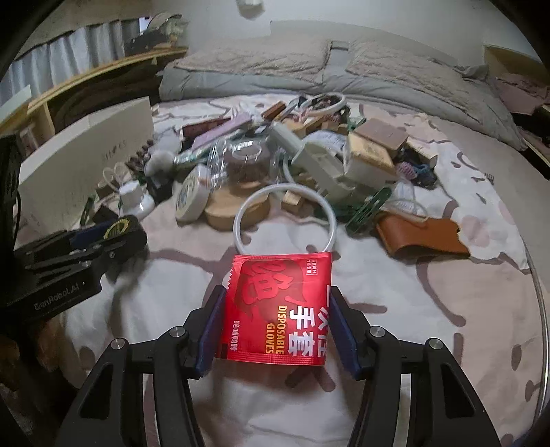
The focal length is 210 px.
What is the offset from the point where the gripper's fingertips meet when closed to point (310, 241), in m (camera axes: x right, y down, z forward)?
(0.028, -0.033, 0.046)

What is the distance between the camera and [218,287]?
0.11 m

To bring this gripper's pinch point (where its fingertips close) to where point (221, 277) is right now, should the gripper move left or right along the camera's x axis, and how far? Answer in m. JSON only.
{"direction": "left", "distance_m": 0.040}

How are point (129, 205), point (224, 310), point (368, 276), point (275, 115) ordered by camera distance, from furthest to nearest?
point (275, 115) > point (129, 205) > point (368, 276) > point (224, 310)

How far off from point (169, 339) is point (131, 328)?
0.279 ft

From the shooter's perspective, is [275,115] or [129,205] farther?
[275,115]

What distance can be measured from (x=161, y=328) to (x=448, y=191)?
1.144 feet

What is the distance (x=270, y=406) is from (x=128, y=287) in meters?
0.14

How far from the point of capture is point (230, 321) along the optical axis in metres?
0.10

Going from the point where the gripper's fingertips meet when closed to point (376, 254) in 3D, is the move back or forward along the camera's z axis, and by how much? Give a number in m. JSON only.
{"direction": "forward", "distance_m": 0.031}

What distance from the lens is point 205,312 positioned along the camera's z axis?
0.09 m

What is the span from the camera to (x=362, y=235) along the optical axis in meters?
0.18

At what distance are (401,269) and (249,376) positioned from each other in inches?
5.22

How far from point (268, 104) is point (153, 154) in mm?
379

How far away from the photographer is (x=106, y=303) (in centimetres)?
13.1

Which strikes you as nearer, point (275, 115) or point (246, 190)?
point (246, 190)

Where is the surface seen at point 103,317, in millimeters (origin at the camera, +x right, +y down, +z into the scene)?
(-141, 65, 122)

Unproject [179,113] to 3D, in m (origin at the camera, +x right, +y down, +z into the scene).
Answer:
(-0.300, -0.383, 0.531)

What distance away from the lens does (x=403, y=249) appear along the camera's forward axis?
159mm

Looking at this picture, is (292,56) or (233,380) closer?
(233,380)

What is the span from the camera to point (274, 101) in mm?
482

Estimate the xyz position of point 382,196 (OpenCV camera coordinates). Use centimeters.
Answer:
(8.9, -3.4, 16.2)

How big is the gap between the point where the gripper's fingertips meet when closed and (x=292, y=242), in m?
0.06

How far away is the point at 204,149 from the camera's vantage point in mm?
231

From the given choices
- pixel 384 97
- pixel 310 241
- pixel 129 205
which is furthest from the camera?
pixel 384 97

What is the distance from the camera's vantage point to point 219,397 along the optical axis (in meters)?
0.09
